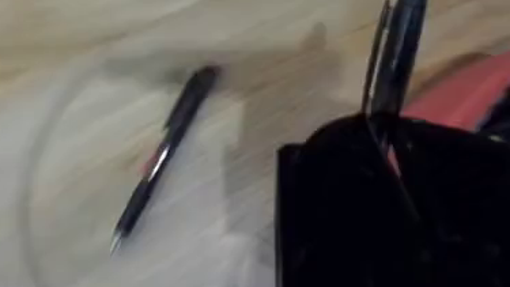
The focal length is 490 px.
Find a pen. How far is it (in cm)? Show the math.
Position in the image: (199, 86)
Edge pixels: (113, 238), (210, 65)
Span in the image = √((210 − 113)² + (238 − 65)²) = 198 px
Physical span ≈ 13.7 cm
Depth = focal length × physical span / span in the image = 490 × 13.7 / 198 = 33.9 cm
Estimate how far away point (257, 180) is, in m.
0.360
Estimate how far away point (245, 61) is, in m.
0.368
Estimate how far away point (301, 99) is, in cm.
37.0
